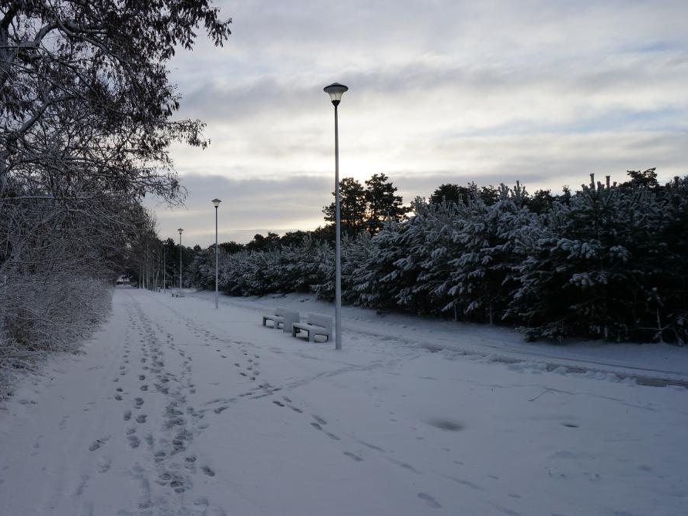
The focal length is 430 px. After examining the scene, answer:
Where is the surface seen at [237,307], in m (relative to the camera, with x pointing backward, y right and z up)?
(-26.86, -6.56, -3.06)

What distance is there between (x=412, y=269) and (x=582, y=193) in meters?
7.13

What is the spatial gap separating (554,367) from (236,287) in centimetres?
3551

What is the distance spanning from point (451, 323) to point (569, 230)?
6016 mm

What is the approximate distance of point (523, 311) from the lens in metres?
13.1

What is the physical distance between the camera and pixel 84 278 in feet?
36.7

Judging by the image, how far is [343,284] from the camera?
2341cm

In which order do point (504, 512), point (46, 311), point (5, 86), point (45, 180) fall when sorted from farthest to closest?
point (46, 311), point (45, 180), point (5, 86), point (504, 512)

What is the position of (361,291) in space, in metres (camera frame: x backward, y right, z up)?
(-20.25, 0.81, -1.58)

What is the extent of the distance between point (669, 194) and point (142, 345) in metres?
12.9

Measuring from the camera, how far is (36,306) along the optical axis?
698 cm

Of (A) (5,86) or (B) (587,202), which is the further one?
(B) (587,202)

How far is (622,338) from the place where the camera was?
10.2 metres

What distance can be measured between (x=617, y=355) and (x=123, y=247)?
12.3m

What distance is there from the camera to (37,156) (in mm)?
4743

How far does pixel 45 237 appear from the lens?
7364 mm

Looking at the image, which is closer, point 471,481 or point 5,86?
point 471,481

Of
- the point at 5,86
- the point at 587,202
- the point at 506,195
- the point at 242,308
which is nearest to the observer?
the point at 5,86

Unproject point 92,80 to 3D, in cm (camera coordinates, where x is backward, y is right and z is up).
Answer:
(-642, -372, 262)

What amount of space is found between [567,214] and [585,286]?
6.23ft

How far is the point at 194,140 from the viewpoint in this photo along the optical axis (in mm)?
7516

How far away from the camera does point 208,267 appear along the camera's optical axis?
5147 cm

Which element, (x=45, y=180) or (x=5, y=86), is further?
(x=45, y=180)
